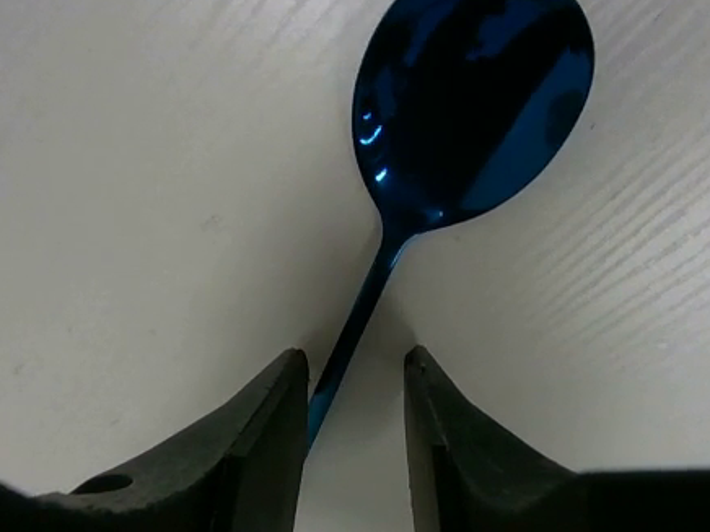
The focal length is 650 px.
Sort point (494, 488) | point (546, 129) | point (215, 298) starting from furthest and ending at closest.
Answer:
point (215, 298)
point (546, 129)
point (494, 488)

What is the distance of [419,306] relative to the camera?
5.86 inches

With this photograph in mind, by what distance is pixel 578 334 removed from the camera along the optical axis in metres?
0.147

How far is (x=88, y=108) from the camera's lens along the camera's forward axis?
140mm

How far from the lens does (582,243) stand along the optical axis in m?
0.139

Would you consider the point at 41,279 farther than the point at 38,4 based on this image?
Yes

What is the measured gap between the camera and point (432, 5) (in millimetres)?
120

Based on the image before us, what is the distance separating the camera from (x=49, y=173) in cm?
14.6

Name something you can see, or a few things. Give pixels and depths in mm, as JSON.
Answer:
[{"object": "blue spoon", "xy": [473, 88], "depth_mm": 124}]

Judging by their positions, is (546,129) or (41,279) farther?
(41,279)

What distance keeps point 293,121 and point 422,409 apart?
2.59 inches

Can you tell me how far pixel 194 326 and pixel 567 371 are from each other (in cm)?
9.0

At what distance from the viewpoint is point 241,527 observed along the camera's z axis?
80 mm

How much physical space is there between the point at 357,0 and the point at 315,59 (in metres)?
0.014

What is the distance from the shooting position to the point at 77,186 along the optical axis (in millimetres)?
147

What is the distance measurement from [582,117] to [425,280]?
0.048 metres

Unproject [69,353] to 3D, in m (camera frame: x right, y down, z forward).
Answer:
(-0.072, 0.022, 0.163)

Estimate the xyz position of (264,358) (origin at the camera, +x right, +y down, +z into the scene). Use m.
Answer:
(-0.022, 0.023, 0.158)
